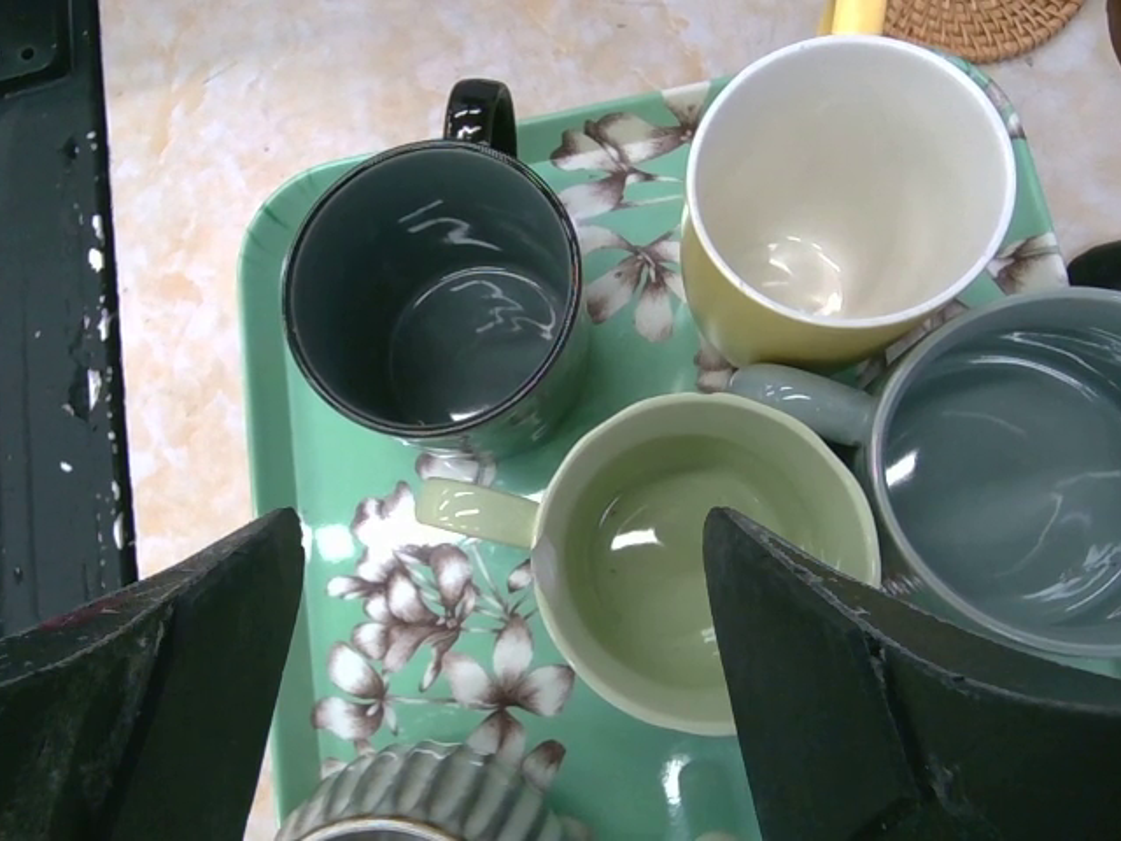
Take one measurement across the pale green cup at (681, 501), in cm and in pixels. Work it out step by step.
Real size ≈ 8.2 cm
Endpoints: (550, 635), (771, 410)
Size in the image = sqrt((771 - 550)^2 + (635 - 410)^2) = 315 px
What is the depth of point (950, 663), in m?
0.078
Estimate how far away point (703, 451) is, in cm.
24.6
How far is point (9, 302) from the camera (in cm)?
34.3
